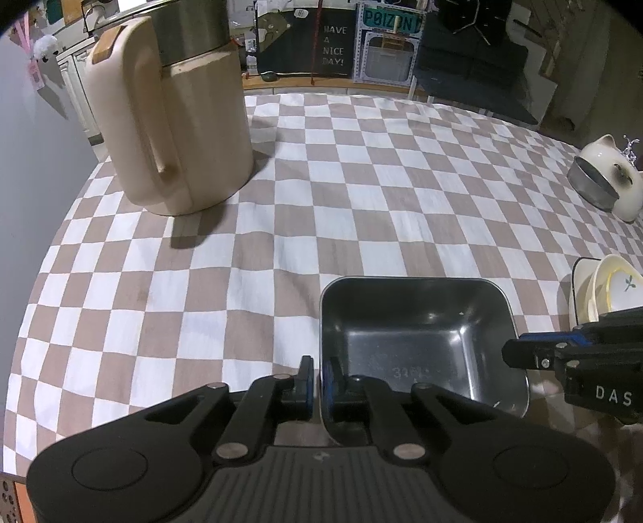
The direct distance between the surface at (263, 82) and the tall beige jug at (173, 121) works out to 1.858 m.
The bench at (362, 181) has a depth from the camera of 0.312 m.
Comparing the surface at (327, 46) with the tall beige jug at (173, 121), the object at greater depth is the surface at (327, 46).
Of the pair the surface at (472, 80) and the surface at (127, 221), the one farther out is the surface at (472, 80).
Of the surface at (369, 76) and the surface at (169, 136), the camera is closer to the surface at (169, 136).
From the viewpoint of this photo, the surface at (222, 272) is 0.245 m away.
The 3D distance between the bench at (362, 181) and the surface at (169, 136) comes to 0.204 m.
